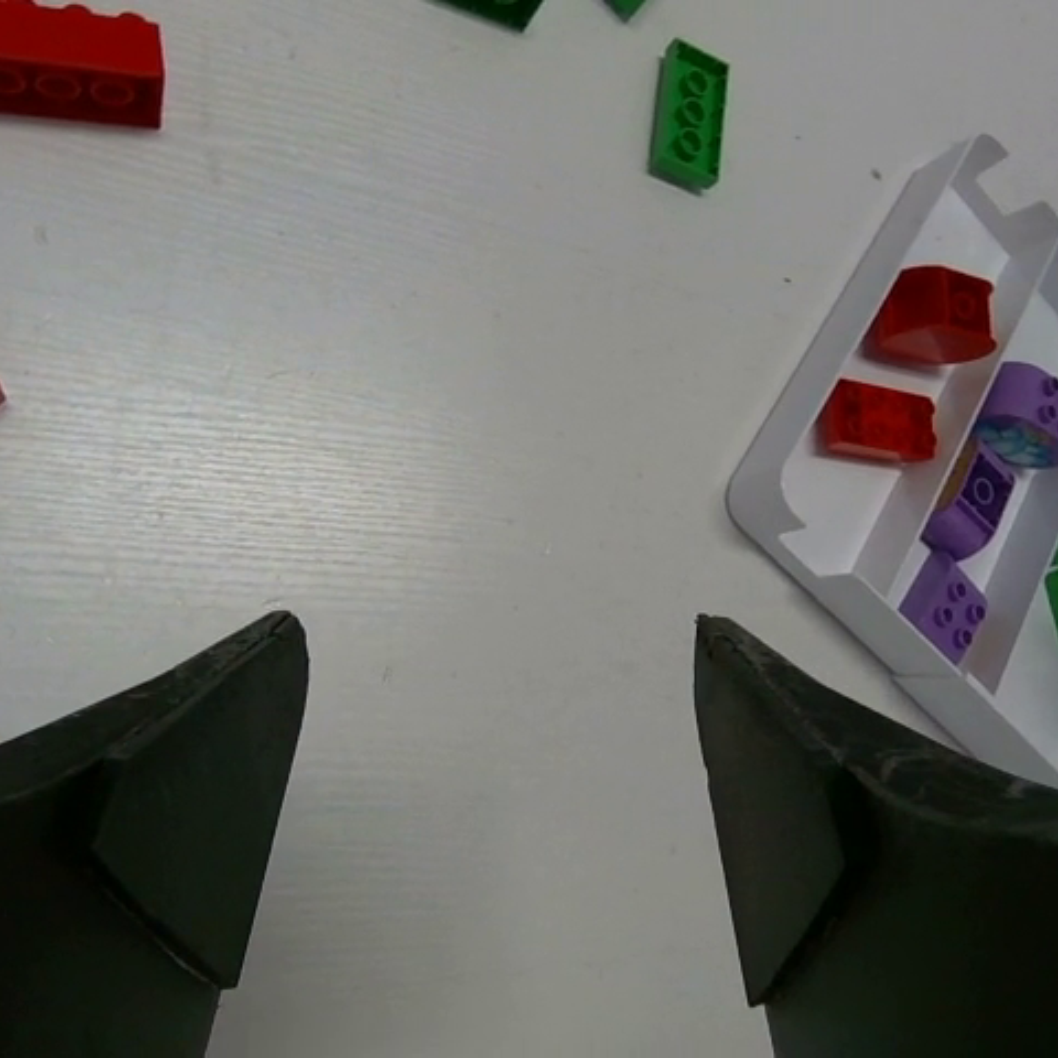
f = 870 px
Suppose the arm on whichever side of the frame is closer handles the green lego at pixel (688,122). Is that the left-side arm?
no
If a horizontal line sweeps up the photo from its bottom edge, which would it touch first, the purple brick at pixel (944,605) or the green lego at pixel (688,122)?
the purple brick
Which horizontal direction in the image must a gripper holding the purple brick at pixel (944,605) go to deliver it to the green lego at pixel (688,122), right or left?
left
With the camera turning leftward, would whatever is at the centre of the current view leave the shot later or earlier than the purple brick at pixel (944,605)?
later
